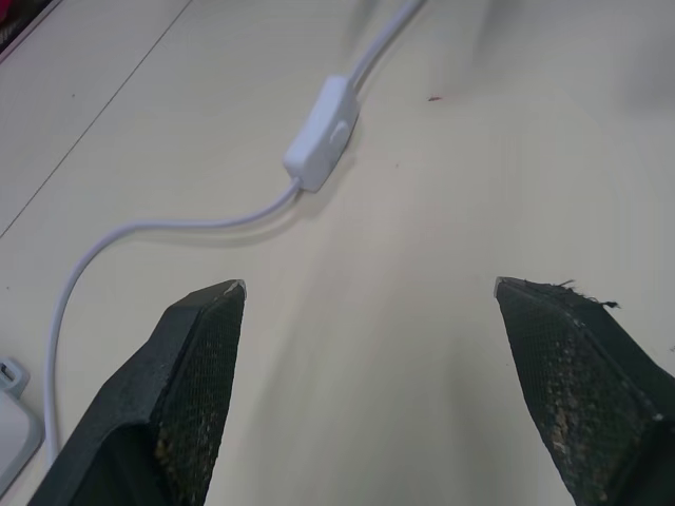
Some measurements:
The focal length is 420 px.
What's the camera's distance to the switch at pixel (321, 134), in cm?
Roughly 20.0 cm.
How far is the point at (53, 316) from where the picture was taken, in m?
Its depth is about 0.217 m.
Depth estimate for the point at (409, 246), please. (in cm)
Roughly 18.2 cm.
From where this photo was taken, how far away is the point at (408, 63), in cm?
Looks like 23.3 cm.
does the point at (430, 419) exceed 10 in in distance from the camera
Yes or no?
no
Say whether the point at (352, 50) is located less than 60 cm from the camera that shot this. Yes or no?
yes
